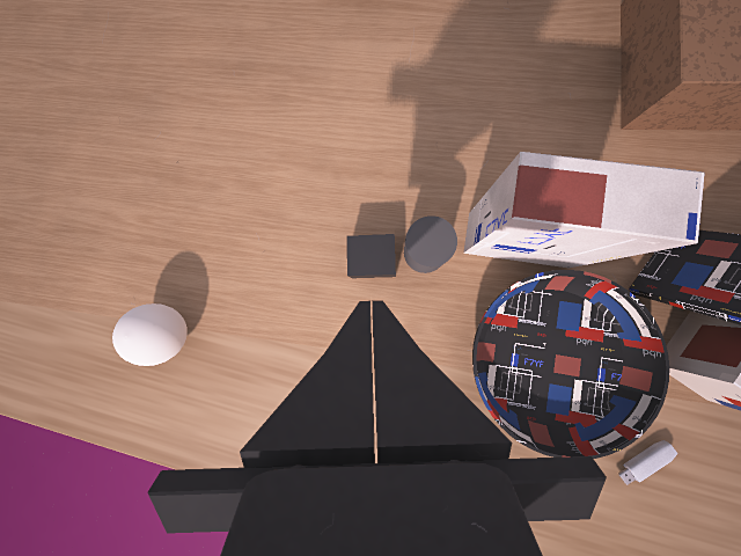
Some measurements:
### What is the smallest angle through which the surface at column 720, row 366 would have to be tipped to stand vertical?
0°

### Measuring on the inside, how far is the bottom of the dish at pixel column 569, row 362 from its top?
2.1 centimetres

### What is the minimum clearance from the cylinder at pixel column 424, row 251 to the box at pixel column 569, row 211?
1.2 centimetres

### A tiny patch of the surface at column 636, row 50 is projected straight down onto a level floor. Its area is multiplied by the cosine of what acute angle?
90°

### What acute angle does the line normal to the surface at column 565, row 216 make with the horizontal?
90°

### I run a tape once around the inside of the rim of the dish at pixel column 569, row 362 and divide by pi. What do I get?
11.1 centimetres

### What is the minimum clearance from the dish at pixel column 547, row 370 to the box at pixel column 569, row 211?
0.5 centimetres

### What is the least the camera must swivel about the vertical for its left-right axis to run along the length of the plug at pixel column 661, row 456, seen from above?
35°

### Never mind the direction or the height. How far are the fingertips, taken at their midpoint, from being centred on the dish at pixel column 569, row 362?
12.1 centimetres

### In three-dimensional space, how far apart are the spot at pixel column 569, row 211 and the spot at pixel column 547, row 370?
12.8 centimetres

